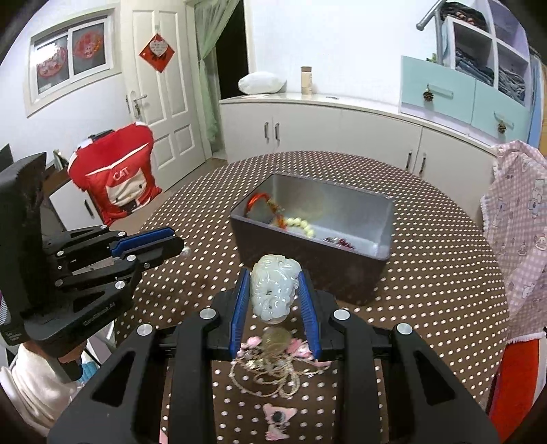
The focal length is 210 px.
> Which of pixel (281,368) and pixel (211,335) is at the front, depth-wise? Answer in a sentence.
For pixel (281,368) versus pixel (211,335), closer to the camera is pixel (211,335).
> Who is nearer to the camera, pixel (143,106) or pixel (402,140)? Answer in a sentence.
Between pixel (143,106) and pixel (402,140), the one more in the foreground is pixel (402,140).
> What depth does the camera see pixel (191,118) at in centimetres? Answer in a sentence.
The distance between the camera and pixel (191,118) comes out to 190.8 cm.
> camera distance: pixel (236,134) less than pixel (371,226)?
No
> dist pixel (281,368) to pixel (236,134) in centimetres? Answer in a sentence.
Between pixel (281,368) and pixel (236,134), the distance is 128.8 cm.
> Give the 3D distance separating pixel (402,140) and pixel (191,118). I need it in centimetres. Answer in a sentence.
Pixel (191,118) lies at a distance from pixel (402,140) of about 197.6 cm.
